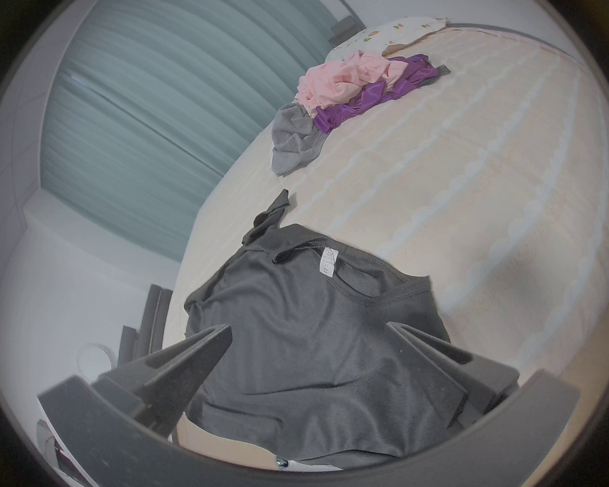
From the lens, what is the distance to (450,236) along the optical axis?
4.84 inches

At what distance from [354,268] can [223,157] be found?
1.656 metres

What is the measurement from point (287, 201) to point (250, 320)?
0.210 meters

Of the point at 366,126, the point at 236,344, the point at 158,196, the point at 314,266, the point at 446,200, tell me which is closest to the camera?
the point at 446,200

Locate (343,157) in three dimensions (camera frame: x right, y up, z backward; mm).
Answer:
(70, 153, -277)

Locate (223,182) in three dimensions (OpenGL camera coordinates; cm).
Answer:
(-57.7, 43.4, -109.0)

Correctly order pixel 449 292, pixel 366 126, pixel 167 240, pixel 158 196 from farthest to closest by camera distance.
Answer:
pixel 167 240
pixel 158 196
pixel 366 126
pixel 449 292

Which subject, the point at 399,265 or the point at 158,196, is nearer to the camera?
the point at 399,265

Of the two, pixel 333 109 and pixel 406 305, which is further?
pixel 333 109

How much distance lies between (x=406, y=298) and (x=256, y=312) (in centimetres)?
21.3

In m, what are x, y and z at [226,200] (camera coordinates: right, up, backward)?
(-0.366, 0.199, -0.734)

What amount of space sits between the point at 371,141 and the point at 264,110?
1.382m

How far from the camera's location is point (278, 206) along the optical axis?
29.7 centimetres

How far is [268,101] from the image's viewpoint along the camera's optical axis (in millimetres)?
1114

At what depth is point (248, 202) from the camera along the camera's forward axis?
503 mm

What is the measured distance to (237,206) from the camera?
56.3cm

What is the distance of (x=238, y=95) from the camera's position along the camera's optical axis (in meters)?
1.019

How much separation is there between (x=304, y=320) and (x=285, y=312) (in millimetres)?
35

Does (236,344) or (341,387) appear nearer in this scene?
(341,387)

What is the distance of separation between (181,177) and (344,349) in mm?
1919

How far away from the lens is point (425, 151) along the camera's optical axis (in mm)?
171

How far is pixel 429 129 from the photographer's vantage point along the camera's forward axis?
0.175 meters

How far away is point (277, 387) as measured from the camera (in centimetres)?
16.3
